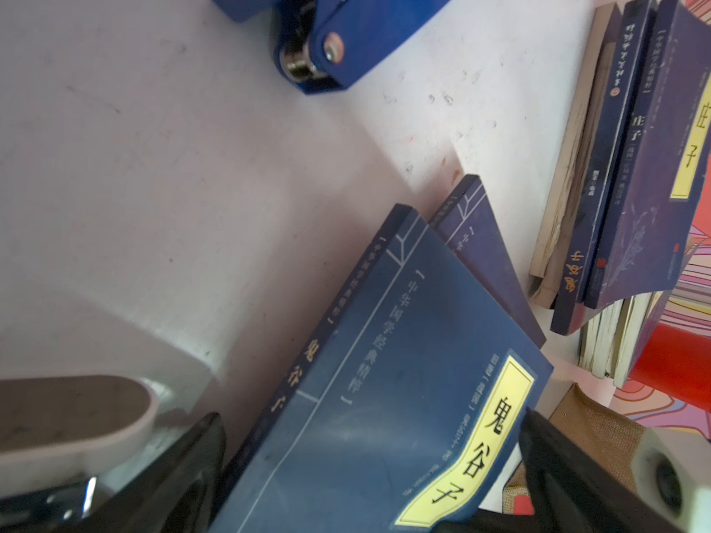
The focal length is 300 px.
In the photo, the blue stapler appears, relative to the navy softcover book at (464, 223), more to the left.
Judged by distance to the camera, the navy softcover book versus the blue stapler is farther.
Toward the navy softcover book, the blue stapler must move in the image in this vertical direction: down.
